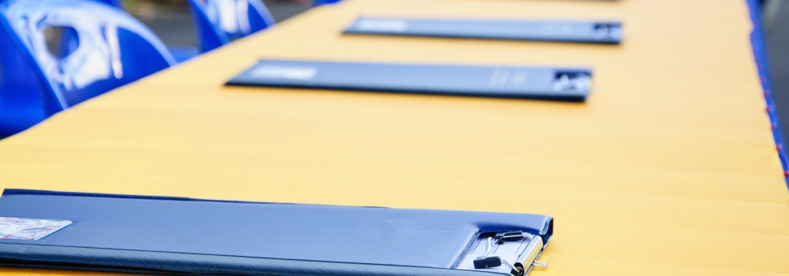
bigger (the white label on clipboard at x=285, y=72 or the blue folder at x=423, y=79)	the blue folder
